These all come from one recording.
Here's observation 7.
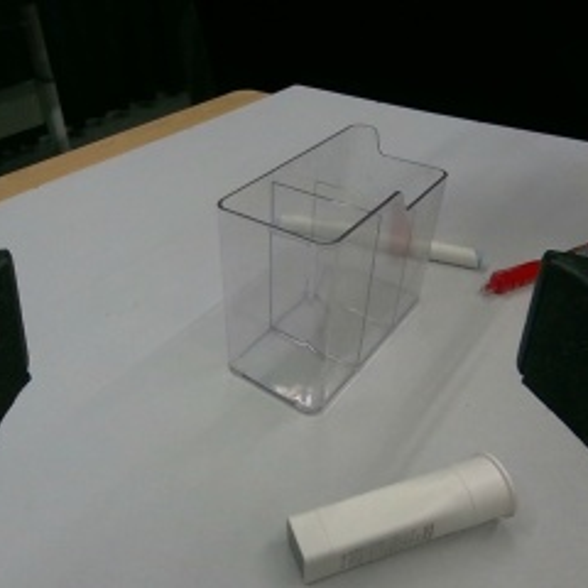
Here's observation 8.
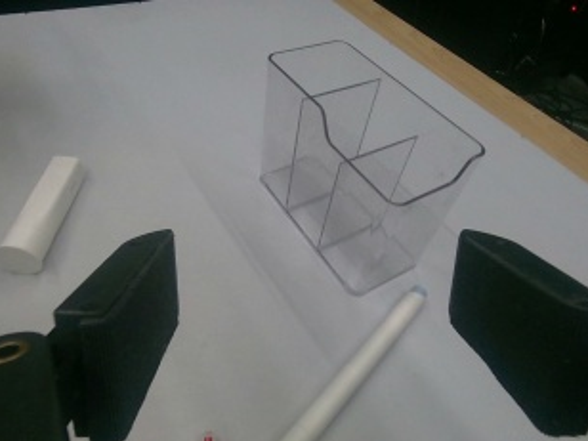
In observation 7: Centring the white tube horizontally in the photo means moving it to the left.
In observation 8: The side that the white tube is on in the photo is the left.
